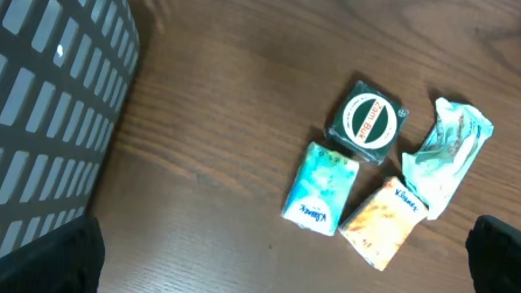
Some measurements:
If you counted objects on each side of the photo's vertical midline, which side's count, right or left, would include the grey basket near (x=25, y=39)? Left.
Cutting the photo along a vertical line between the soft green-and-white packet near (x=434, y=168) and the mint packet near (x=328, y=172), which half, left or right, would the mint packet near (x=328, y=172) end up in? Left.
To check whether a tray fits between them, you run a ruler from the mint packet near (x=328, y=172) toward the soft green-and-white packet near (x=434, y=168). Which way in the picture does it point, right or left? Right.
